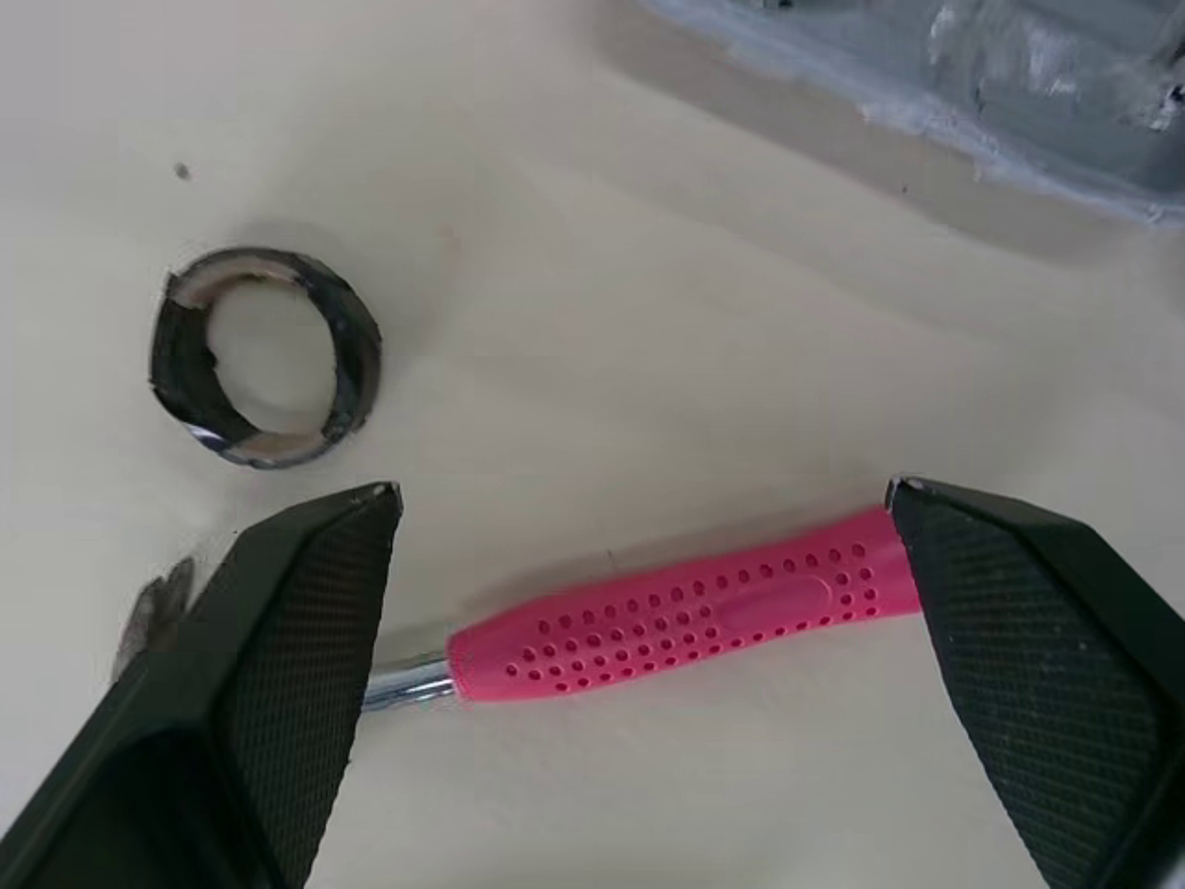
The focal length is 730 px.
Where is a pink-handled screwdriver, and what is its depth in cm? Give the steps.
Pixel: (615, 630)
Endpoints: (623, 578), (646, 675)
Apparent span = √((646 - 623)² + (675 - 578)²) = 100 px
True span ≈ 2.2 cm
Depth = focal length × true span / apparent span = 730 × 2.2 / 100 = 16.1 cm
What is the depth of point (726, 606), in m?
0.156
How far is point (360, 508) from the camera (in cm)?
8.8
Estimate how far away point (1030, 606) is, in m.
0.071
